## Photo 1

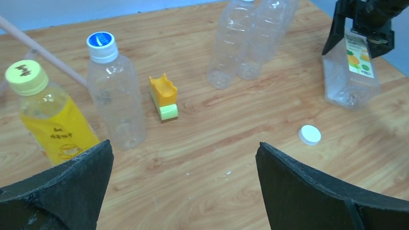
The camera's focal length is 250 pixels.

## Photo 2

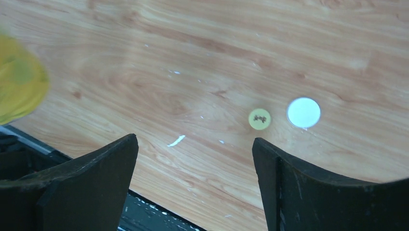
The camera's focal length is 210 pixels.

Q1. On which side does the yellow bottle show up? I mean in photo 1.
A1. Left.

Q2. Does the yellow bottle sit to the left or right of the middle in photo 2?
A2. Left.

